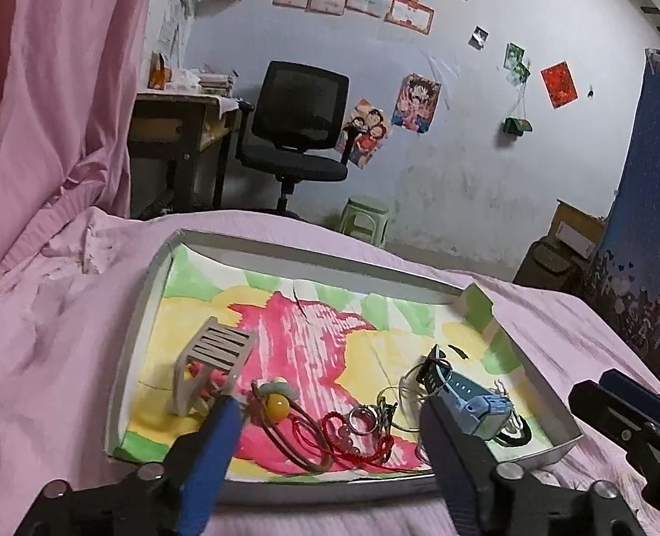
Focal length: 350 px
How far away does the surface at (397, 468) sit from the point where this was shot? I need it in centimeters.
Answer: around 18.2 centimeters
depth check: the surface at (343, 361) beyond the surface at (136, 263)?
Answer: no
what is distance between the surface at (302, 18) and the surface at (582, 103)
I need it in centimeters.
Answer: around 218.8 centimeters
I'm checking: the surface at (302, 18) further than 70 centimeters from the camera?
Answer: yes
